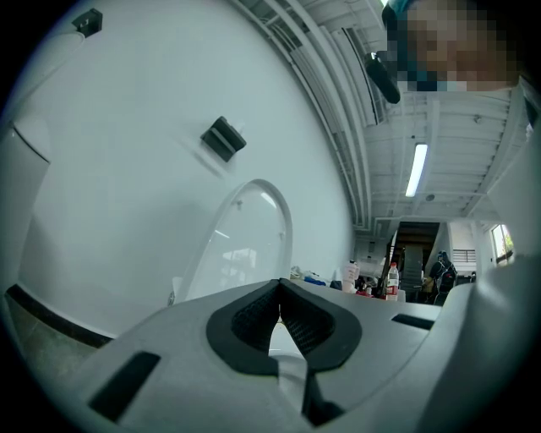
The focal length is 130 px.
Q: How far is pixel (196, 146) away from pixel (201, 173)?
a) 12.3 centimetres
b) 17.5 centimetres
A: a
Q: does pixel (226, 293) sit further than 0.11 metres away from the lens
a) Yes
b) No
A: b
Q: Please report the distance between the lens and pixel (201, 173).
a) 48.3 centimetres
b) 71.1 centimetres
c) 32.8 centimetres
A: a
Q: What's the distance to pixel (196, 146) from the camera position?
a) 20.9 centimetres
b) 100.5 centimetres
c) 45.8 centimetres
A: c
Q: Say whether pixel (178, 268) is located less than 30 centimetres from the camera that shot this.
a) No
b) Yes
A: a
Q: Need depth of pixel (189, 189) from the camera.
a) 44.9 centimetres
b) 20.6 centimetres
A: a
